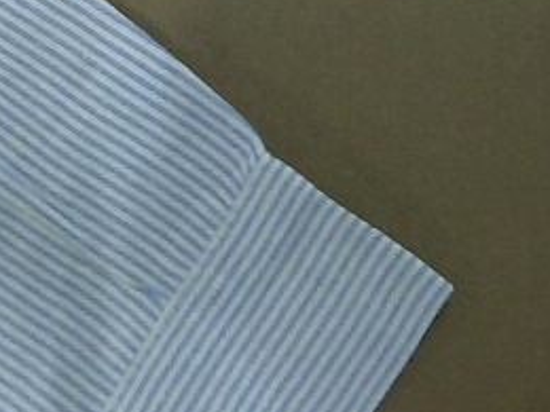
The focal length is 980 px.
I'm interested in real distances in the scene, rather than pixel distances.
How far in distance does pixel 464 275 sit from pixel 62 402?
82 mm

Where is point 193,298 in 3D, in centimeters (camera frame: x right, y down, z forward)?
(-1.6, 1.8, 19.2)

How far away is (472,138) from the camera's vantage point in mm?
191

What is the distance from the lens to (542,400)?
19.2 centimetres

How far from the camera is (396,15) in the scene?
7.52 inches

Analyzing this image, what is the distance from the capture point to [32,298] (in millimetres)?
195

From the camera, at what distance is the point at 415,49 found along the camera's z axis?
191mm

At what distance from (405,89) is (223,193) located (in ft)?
0.134

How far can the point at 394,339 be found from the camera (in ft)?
0.626

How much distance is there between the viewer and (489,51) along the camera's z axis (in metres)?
0.190

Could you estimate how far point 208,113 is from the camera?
19.1 cm

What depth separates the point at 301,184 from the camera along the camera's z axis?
0.618 ft

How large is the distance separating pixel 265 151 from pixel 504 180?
0.046 m

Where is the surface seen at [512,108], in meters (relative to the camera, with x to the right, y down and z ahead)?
(0.046, -0.019, 0.190)

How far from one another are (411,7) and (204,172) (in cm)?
5.2

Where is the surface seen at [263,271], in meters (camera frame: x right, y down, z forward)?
(-0.002, 0.013, 0.192)

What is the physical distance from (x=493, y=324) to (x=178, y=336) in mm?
60

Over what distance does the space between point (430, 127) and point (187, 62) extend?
50 millimetres
